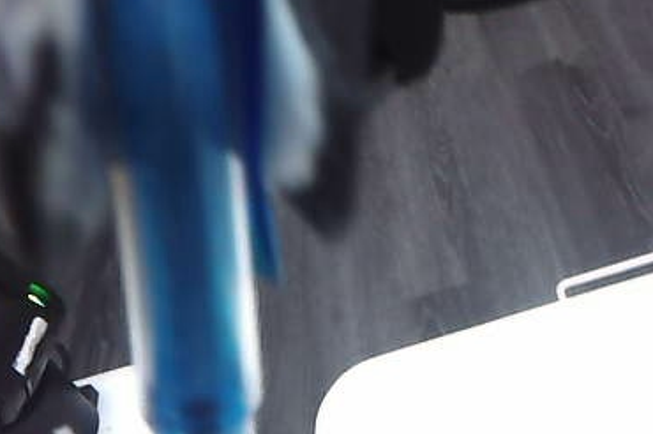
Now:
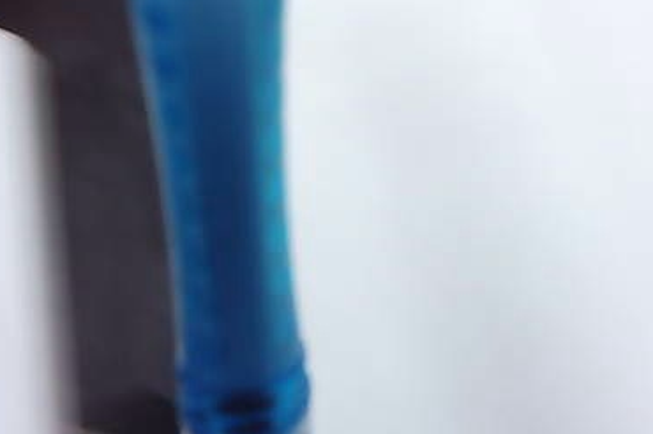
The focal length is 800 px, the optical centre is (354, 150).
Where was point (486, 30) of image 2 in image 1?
[602, 407]
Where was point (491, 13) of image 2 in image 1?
[607, 390]
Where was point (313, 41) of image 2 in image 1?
[438, 392]
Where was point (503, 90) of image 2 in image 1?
out of view
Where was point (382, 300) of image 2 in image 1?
out of view
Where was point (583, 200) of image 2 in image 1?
out of view
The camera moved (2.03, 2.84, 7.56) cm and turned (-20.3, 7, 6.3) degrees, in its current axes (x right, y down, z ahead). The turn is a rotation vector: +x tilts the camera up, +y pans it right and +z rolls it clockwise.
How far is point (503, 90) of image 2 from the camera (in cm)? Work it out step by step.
Same point in image 1: out of view, so can't triangulate
Depth ~ 45.0 cm
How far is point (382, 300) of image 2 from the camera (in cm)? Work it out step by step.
Same point in image 1: out of view, so can't triangulate
Depth ~ 41.7 cm
